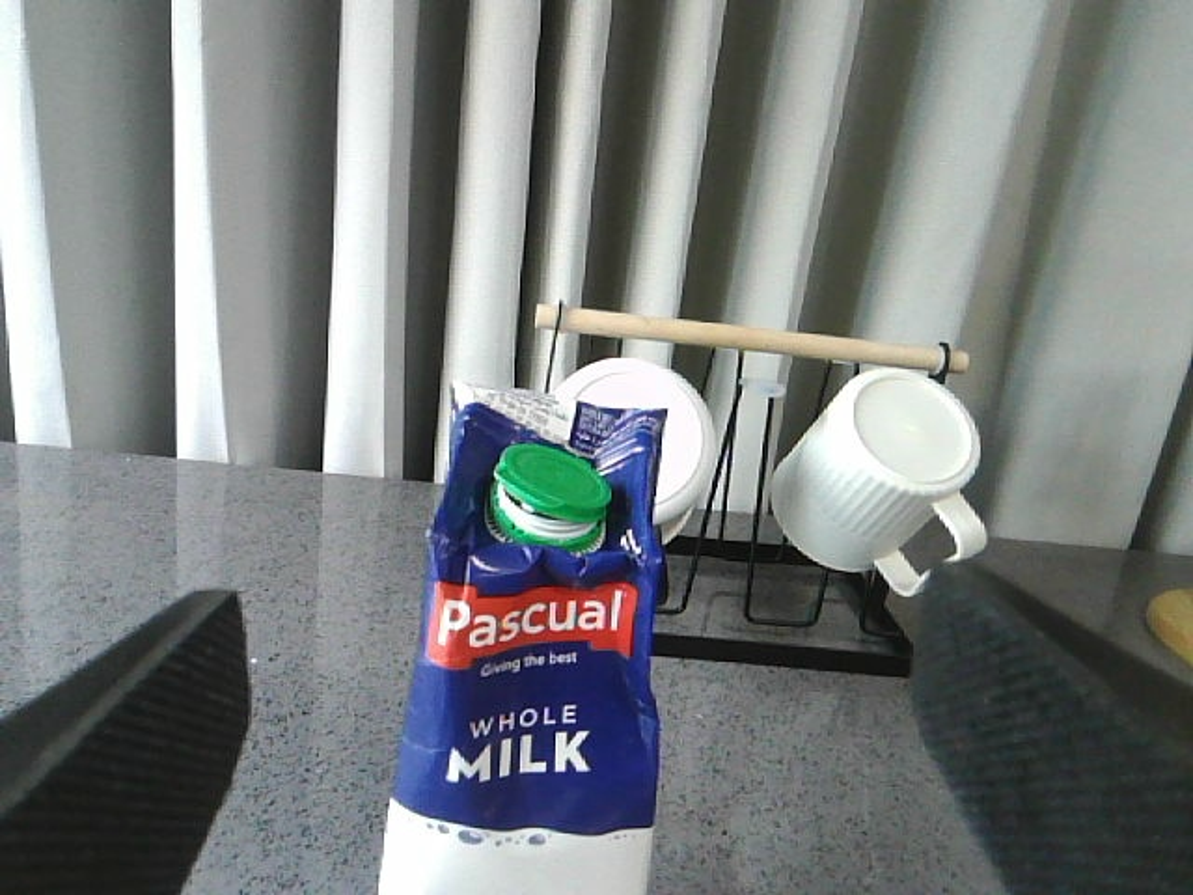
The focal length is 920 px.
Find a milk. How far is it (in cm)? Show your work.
Location: (543, 692)
Edge pixels: (422, 639), (650, 664)
Size in pixels = √((650 - 422)² + (664 - 639)²) = 229 px
Actual size ≈ 5.7 cm
Distance from the camera = focal length × actual size / size in pixels = 920 × 5.7 / 229 = 22.9 cm
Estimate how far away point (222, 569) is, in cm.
53.9
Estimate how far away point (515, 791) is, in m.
0.228
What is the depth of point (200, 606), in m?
0.107
